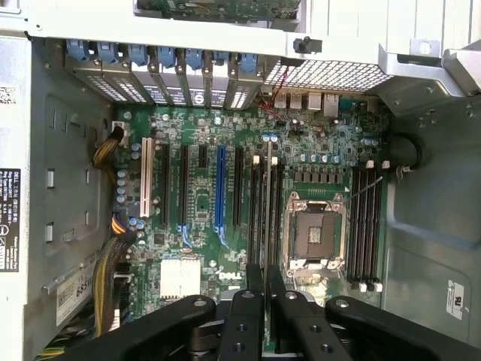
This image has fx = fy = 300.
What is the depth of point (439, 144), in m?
0.286
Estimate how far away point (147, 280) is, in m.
0.338
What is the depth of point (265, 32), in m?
0.191
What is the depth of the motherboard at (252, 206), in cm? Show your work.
True size ~ 31.5 cm
Endpoints: (115, 212), (385, 202)
Size in pixels = sqrt((385 - 115)**2 + (212 - 202)**2) = 270 px
Depth = focal length * true size / size in pixels = 300 * 31.5 / 270 = 35.0 cm
